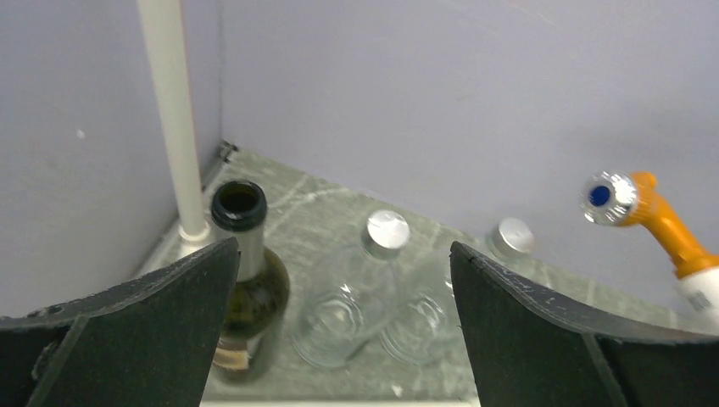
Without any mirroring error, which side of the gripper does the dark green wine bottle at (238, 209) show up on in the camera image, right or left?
left

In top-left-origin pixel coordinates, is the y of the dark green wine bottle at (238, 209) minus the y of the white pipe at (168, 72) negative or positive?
positive

